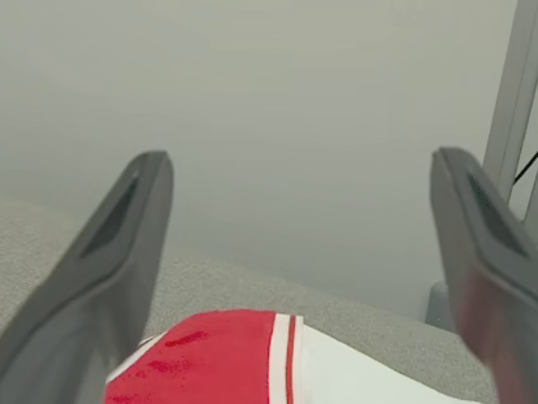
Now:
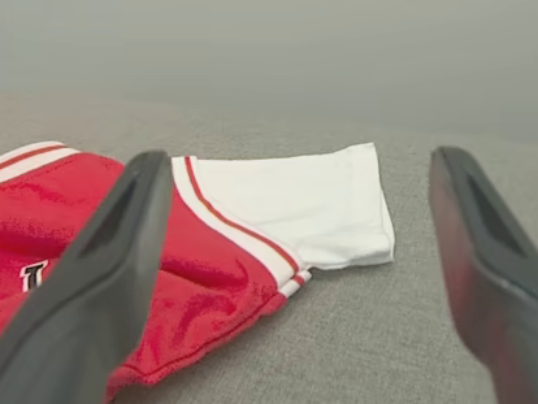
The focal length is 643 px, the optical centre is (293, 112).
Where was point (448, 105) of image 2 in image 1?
[341, 234]
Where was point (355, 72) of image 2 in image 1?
[253, 184]
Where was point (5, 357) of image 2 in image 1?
on the gripper
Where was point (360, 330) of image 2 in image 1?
out of view
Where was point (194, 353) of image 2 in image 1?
out of view
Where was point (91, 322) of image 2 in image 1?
on the gripper
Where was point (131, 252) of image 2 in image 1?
on the gripper
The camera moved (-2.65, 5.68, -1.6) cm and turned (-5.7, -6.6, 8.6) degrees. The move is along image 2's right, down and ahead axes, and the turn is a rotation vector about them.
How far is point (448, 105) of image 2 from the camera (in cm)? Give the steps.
Match in image 1: (341, 234)
Lens distortion: small
Without the rotation = (341, 234) rotated by (5.7, 6.6, -8.6) degrees = (428, 156)
Parallax in y = 156 − 105 = 51 px
Pixels from centre = 156 − 112 = 44 px
Depth = (focal length × move down − pixels from centre × move ahead) / parallax = (643 × 5.68 − 44 × (-1.6)) / 51 = (3652.24 − (-70.4)) / 51 = 3722.64 / 51 = 73.0 cm
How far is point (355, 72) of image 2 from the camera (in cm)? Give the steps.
Match in image 1: (253, 184)
Lens distortion: small
Without the rotation = (253, 184) rotated by (5.7, 6.6, -8.6) degrees = (333, 120)
Parallax in y = 120 − 72 = 48 px
Pixels from centre = 120 − 112 = 8 px
Depth = (focal length × move down − pixels from centre × move ahead) / parallax = (643 × 5.68 − 8 × (-1.6)) / 48 = (3652.24 − (-12.8)) / 48 = 3665.04 / 48 = 76.4 cm
